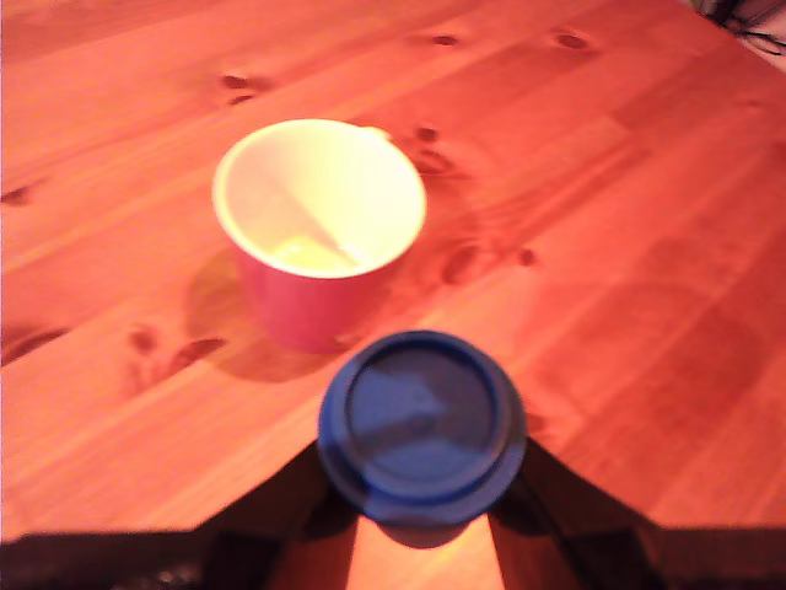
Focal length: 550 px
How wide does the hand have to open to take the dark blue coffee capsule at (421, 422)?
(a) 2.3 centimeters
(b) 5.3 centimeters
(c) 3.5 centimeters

(c)

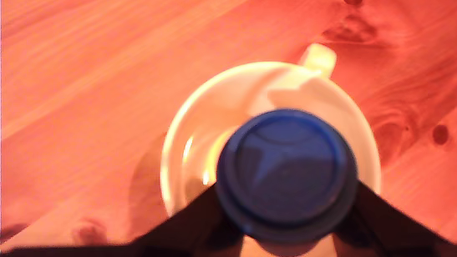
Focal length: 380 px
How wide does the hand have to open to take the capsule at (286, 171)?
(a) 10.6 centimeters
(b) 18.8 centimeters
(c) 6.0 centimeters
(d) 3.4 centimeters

(d)

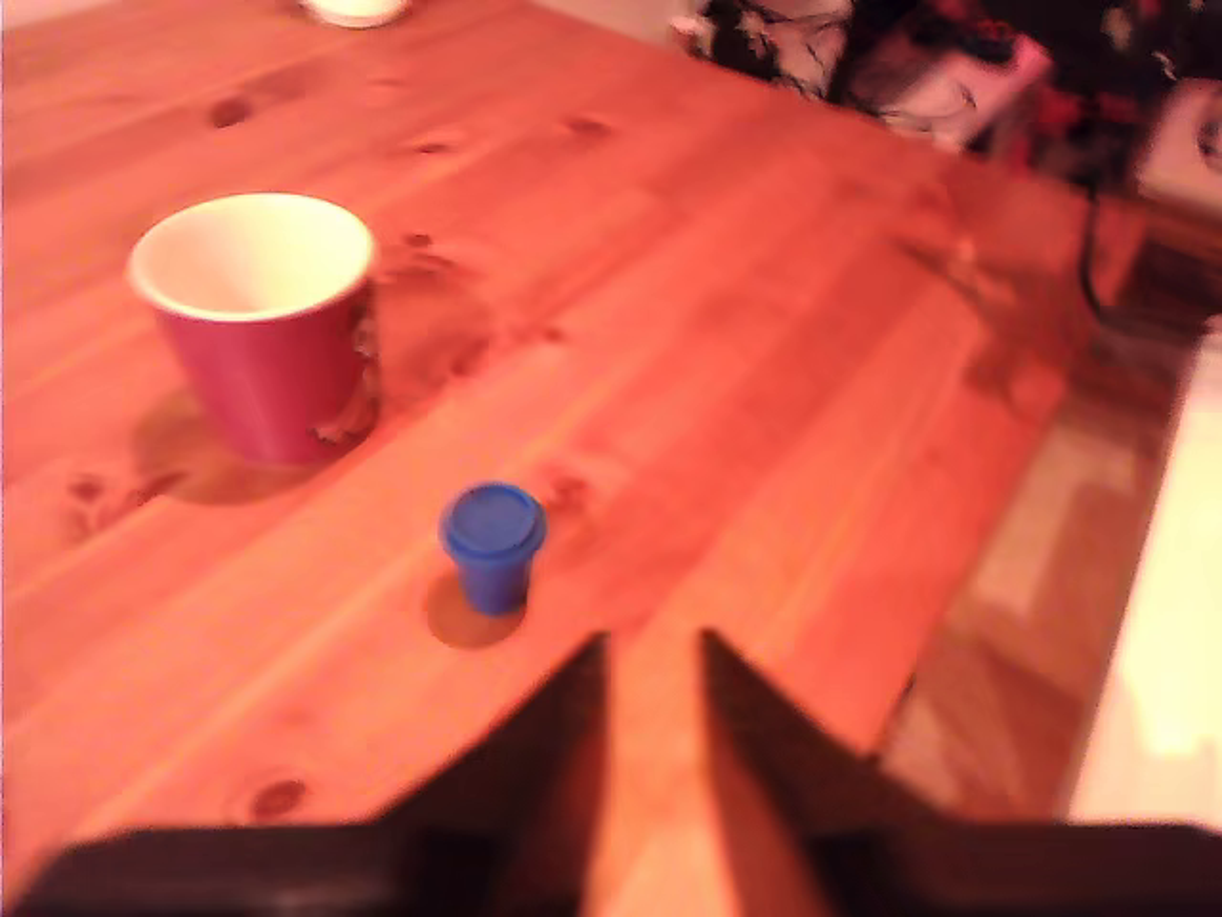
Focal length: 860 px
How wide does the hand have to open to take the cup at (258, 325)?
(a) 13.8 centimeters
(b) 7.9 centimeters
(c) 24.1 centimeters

(b)

